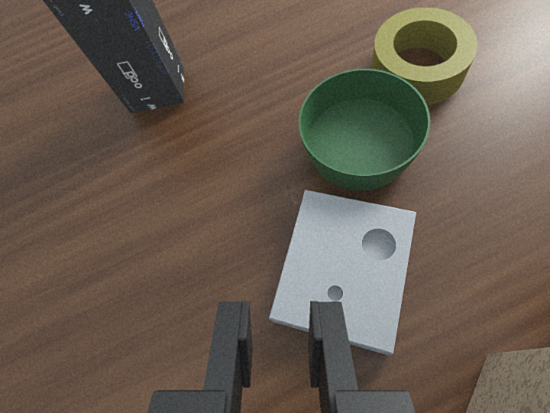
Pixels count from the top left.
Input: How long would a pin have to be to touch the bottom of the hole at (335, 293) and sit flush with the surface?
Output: 0.3 centimetres
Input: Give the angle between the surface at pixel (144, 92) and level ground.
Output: 90°
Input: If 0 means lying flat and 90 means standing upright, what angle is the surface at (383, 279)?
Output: 0°
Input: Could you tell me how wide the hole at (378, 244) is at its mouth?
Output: 1.5 centimetres
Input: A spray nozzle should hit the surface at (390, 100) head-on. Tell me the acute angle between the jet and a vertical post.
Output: 78°
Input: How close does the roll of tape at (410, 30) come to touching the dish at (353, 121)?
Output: 0.6 centimetres
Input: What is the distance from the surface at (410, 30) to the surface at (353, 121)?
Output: 6.3 centimetres
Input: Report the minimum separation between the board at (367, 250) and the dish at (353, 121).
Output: 0.7 centimetres
